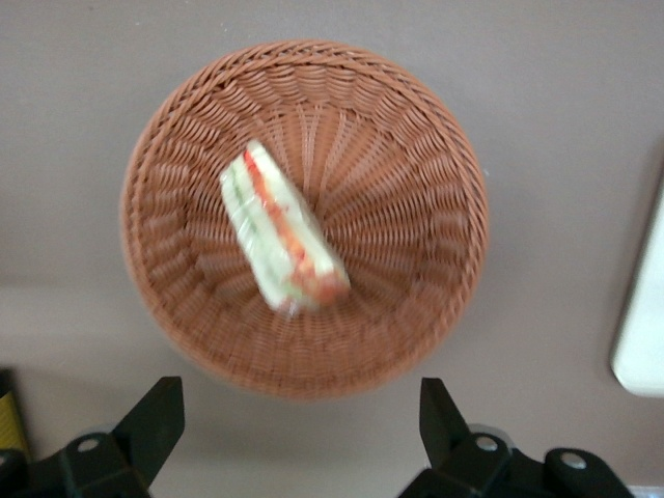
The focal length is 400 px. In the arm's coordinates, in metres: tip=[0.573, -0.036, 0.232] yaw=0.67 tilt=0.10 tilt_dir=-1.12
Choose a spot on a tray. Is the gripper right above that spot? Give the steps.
Tray: at (643, 332)
Where the gripper would land: (318, 296)
Offset right in the image ≈ 0.316 m
Offset up in the image ≈ -0.089 m
Image right, in the arm's axes = (cos(yaw), sin(yaw)) = (cos(0.67), sin(0.67)) = (0.784, 0.621)
Image up, in the arm's axes = (-sin(yaw), cos(yaw)) = (-0.621, 0.784)
Move = offset right * image right + offset up * image up = 0.316 * (0.784, 0.621) + (-0.089) * (-0.621, 0.784) = (0.303, 0.126) m
Target = tip + move = (0.573, -0.036) + (0.303, 0.126) = (0.876, 0.090) m
Distance to move = sqrt(0.303^2 + 0.126^2) = 0.328 m
Lined up (within 0.02 m)? 0.328 >= 0.02, so no
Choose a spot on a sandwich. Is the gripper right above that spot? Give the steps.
Sandwich: at (282, 227)
Where the gripper would land: (318, 296)
Offset right in the image ≈ -0.025 m
Offset up in the image ≈ 0.040 m
Image right, in the arm's axes = (cos(yaw), sin(yaw)) = (cos(0.67), sin(0.67)) = (0.784, 0.621)
Image up, in the arm's axes = (-sin(yaw), cos(yaw)) = (-0.621, 0.784)
Move = offset right * image right + offset up * image up = -0.025 * (0.784, 0.621) + 0.040 * (-0.621, 0.784) = (-0.044, 0.016) m
Target = tip + move = (0.573, -0.036) + (-0.044, 0.016) = (0.529, -0.020) m
Distance to move = sqrt((-0.044)^2 + 0.016^2) = 0.047 m
Lined up (within 0.02 m)? 0.047 >= 0.02, so no
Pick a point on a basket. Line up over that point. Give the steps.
Basket: at (436, 167)
Where the gripper would land: (318, 296)
Offset right in the image ≈ 0.093 m
Offset up in the image ≈ 0.076 m
Image right, in the arm's axes = (cos(yaw), sin(yaw)) = (cos(0.67), sin(0.67)) = (0.784, 0.621)
Image up, in the arm's axes = (-sin(yaw), cos(yaw)) = (-0.621, 0.784)
Move = offset right * image right + offset up * image up = 0.093 * (0.784, 0.621) + 0.076 * (-0.621, 0.784) = (0.026, 0.117) m
Target = tip + move = (0.573, -0.036) + (0.026, 0.117) = (0.599, 0.081) m
Distance to move = sqrt(0.026^2 + 0.117^2) = 0.120 m
Already lined up (within 0.02 m)? 0.120 >= 0.02, so no
